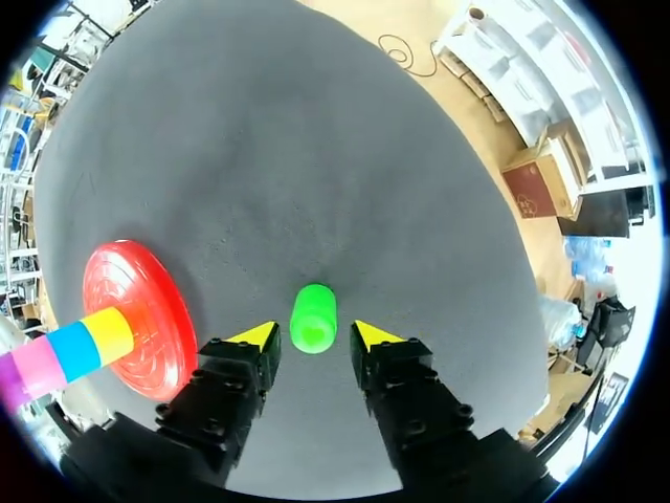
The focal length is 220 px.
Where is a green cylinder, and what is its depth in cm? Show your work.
Position in the image: (315, 308)
Edges: (291, 319), (336, 319)
Size in pixels = 336 − 291 = 45 px
Real size ≈ 2.4 cm
Distance = focal length × real size / size in pixels = 220 × 2.4 / 45 = 11.7 cm
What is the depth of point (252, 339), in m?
0.091
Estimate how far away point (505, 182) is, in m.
0.853
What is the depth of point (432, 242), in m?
0.149
